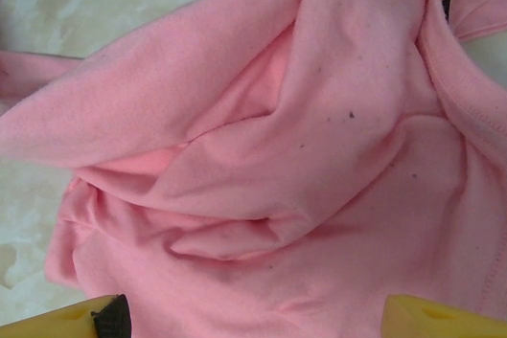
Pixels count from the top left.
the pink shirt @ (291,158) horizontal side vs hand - right
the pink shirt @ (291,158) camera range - 17.9 cm
